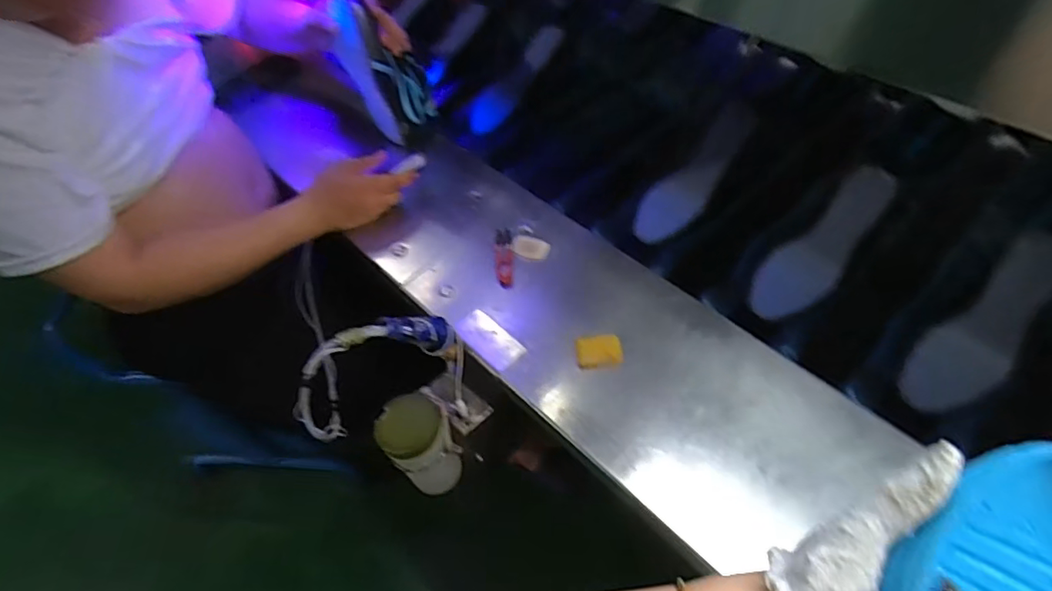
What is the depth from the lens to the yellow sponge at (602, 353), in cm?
63.7
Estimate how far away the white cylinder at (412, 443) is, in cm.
69.2
